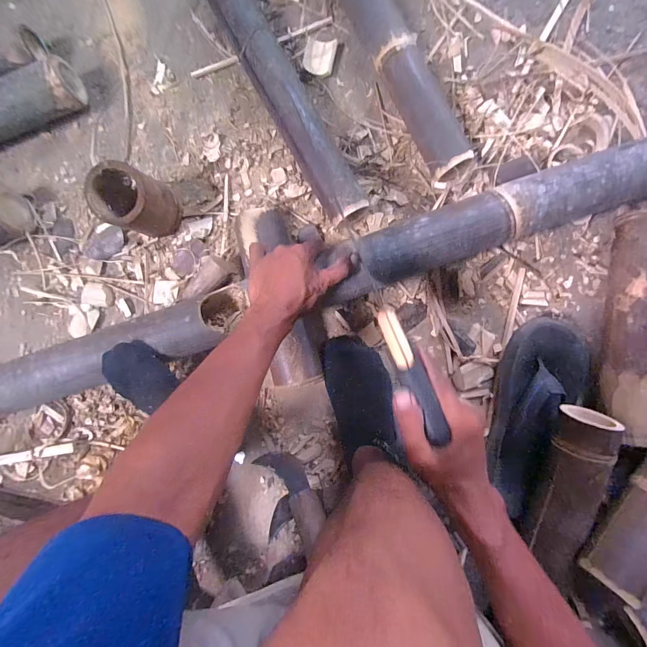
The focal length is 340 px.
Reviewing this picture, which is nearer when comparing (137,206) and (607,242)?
(137,206)

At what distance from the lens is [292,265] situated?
1.436 ft

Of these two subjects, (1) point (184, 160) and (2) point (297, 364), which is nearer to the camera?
(2) point (297, 364)

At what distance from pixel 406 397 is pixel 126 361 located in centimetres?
38.2

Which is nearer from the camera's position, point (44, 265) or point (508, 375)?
point (508, 375)

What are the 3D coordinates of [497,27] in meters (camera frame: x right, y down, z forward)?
(0.275, -0.468, 0.545)

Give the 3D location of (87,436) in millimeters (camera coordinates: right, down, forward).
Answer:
(-408, 196, 597)

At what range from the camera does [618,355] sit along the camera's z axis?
47.5cm

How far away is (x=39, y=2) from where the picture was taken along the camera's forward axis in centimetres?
59.8

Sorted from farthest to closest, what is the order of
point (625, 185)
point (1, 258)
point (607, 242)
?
point (1, 258) > point (607, 242) > point (625, 185)

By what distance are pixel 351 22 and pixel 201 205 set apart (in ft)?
1.264

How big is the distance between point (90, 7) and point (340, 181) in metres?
0.551

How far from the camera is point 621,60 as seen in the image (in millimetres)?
523

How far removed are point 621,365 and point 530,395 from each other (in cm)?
12.3

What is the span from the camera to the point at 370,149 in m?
0.561

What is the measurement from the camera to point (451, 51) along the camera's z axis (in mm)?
550

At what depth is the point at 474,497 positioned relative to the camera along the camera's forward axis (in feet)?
1.072

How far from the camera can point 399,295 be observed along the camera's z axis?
21.90 inches

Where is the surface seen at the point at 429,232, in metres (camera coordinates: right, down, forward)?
(0.141, -0.120, 0.458)

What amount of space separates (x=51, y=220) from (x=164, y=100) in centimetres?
28.1

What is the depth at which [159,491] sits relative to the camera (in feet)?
0.810

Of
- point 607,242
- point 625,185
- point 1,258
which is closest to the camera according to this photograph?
point 625,185

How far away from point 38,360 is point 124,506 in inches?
14.41
